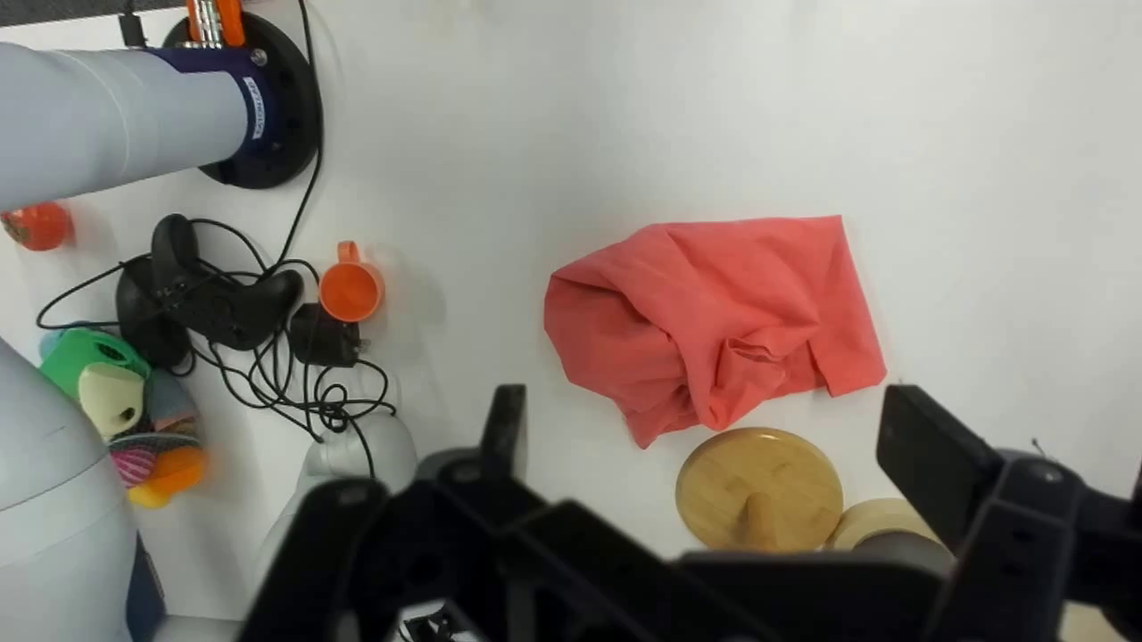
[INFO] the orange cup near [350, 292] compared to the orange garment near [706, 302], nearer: the orange garment
